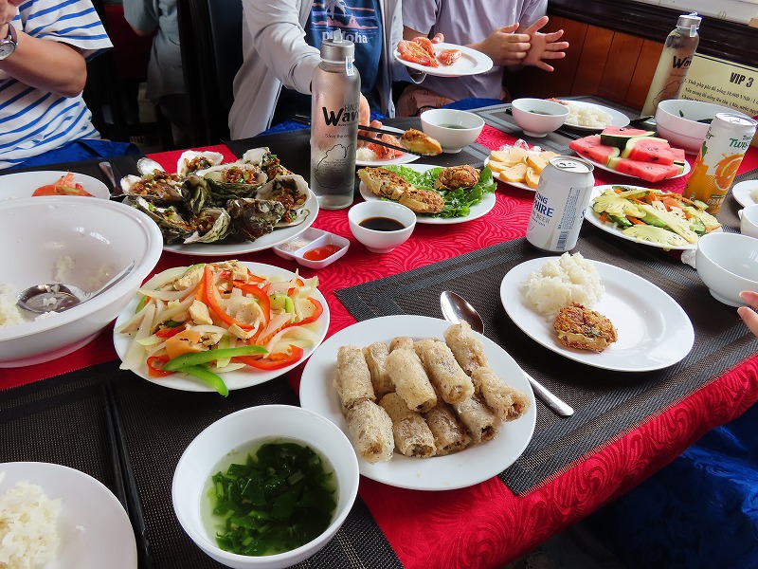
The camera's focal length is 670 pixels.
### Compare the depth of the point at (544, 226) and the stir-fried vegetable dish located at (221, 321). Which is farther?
point at (544, 226)

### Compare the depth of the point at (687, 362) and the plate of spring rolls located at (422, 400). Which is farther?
point at (687, 362)

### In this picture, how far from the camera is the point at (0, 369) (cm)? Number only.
66.0

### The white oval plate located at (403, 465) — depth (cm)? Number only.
57.4

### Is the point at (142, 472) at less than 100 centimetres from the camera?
Yes.

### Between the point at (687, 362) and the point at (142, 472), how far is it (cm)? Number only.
57.9

